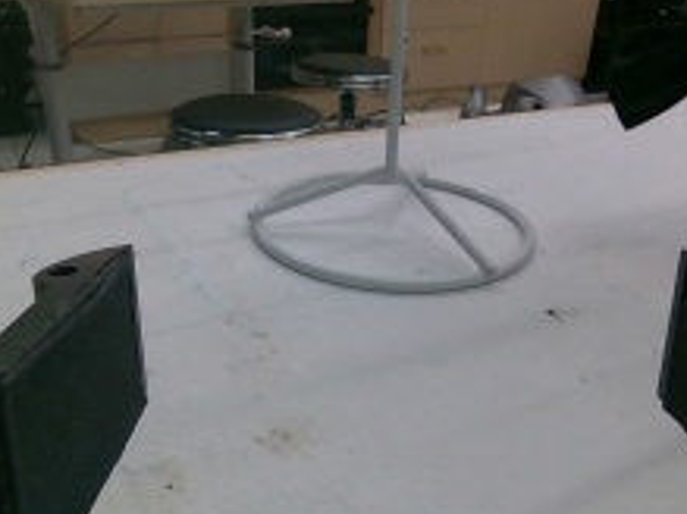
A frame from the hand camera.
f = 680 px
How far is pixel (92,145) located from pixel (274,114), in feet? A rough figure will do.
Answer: The Euclidean distance from pixel (92,145) to pixel (274,114) measures 3 feet.
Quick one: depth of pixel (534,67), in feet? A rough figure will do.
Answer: Pixel (534,67) is at a depth of 10 feet.
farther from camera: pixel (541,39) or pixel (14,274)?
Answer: Between pixel (541,39) and pixel (14,274), the greater distance from the camera belongs to pixel (541,39).
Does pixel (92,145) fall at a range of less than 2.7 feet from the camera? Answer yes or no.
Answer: No
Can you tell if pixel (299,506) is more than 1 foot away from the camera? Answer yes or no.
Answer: No
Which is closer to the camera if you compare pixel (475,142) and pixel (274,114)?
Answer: From the camera's viewpoint, the closer of pixel (475,142) and pixel (274,114) is pixel (475,142).
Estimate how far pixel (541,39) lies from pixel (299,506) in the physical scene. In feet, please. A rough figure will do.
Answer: As the crow flies, pixel (299,506) to pixel (541,39) is 10 feet.
